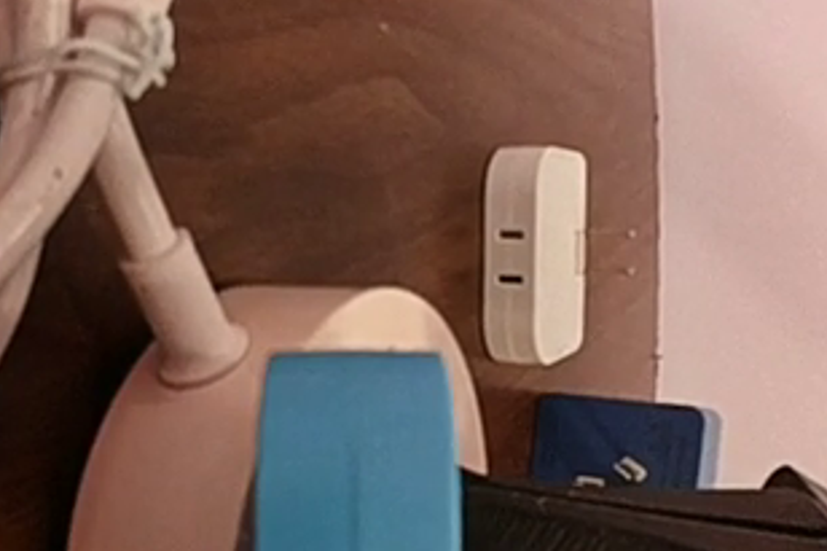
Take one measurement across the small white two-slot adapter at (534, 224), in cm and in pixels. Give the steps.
Actual size ~ 6.3 cm
Endpoints: (534, 146), (534, 364)
Apparent size = 364 - 146 = 218 px
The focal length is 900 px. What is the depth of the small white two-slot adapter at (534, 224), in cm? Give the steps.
Distance from the camera = focal length * actual size / apparent size = 900 * 6.3 / 218 = 26.0 cm
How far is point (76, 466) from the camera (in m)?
0.128
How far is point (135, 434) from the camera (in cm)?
12.0
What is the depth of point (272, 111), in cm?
16.5
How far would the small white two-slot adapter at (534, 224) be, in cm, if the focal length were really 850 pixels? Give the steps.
Distance from the camera = focal length * actual size / apparent size = 850 * 6.3 / 218 = 24.6 cm
